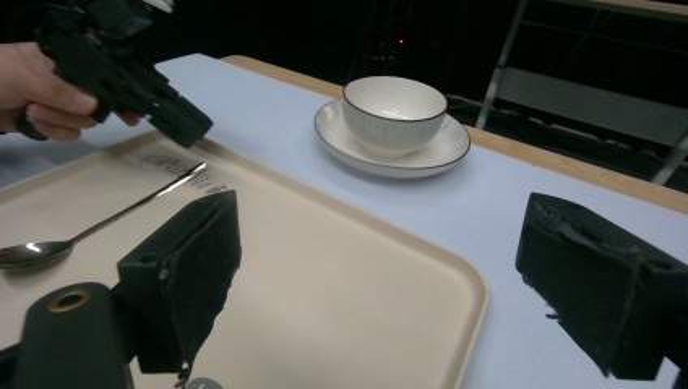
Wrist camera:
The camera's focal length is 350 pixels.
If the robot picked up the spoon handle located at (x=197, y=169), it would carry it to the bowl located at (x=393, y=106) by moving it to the right in the frame.
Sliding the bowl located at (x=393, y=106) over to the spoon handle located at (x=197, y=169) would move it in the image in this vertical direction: down.
